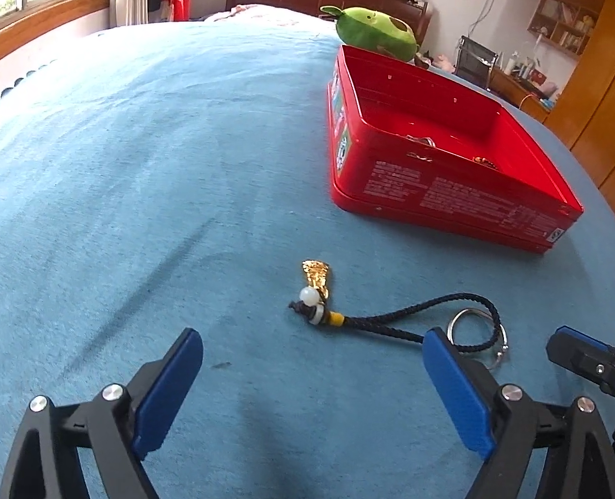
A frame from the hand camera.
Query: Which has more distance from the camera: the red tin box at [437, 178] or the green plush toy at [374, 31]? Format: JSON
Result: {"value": "green plush toy"}
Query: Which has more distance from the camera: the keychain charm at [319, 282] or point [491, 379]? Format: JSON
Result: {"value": "keychain charm at [319, 282]"}
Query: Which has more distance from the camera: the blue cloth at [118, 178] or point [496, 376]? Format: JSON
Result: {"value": "blue cloth at [118, 178]"}
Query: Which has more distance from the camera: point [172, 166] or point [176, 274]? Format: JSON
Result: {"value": "point [172, 166]"}
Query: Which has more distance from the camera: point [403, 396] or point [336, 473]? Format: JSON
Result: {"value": "point [403, 396]"}
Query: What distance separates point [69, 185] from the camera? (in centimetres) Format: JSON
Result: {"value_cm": 17.3}
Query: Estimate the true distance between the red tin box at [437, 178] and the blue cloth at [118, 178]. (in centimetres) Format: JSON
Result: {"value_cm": 22.9}
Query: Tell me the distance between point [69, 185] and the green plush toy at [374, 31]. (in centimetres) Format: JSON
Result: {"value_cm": 57.8}
